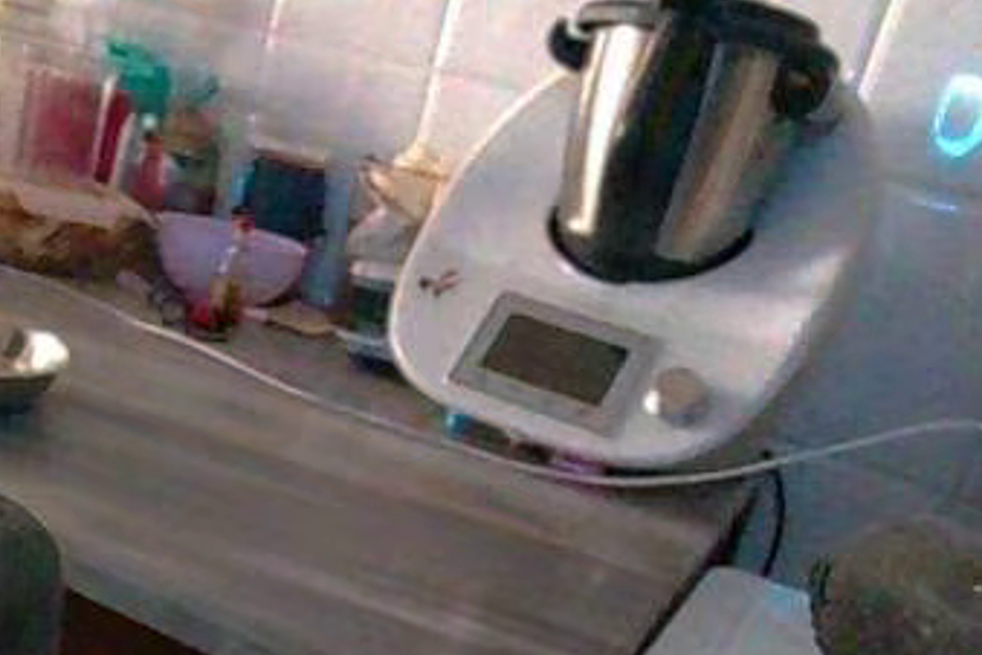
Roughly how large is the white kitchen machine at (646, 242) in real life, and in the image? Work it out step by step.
True size ≈ 31.1 cm
Endpoints: (521, 437), (793, 16)
Size in pixels = sqrt((793 - 521)^2 + (437 - 16)^2) = 501 px
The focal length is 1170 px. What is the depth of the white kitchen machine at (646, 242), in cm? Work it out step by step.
Distance = focal length * true size / size in pixels = 1170 * 31.1 / 501 = 72.6 cm
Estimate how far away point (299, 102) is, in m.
1.11
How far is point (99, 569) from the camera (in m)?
0.45
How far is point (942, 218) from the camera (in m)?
0.89
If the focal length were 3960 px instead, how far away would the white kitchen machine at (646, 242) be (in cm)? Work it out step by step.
Distance = focal length * true size / size in pixels = 3960 * 31.1 / 501 = 245.8 cm
